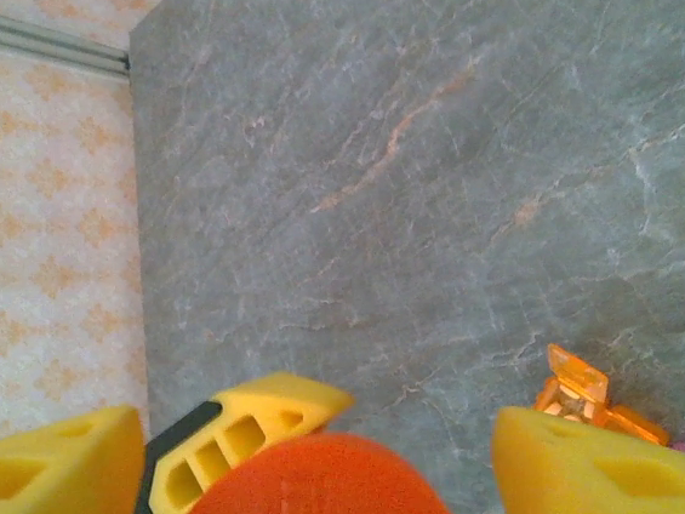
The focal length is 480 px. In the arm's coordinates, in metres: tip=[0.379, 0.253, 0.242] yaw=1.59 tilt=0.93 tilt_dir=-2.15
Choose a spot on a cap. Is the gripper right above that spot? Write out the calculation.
Cap: at (319, 498)
Where the gripper would land: (319, 430)
Error right in the image ~ 0.016 m
Error up in the image ~ -0.003 m
Image right, in the arm's axes = (cos(yaw), sin(yaw)) = (cos(1.59), sin(1.59)) = (-0.019, 1.000)
Image up, in the arm's axes = (-sin(yaw), cos(yaw)) = (-1.000, -0.019)
Move = error right * image right + error up * image up = 0.016 * (-0.019, 1.000) + (-0.003) * (-1.000, -0.019) = (0.003, 0.016) m
Target = tip + move = (0.379, 0.253) + (0.003, 0.016) = (0.382, 0.269) m
Distance to move = sqrt(0.003**2 + 0.016**2) = 0.016 m
Lined up (within 0.02 m)? 0.016 < 0.02, so yes
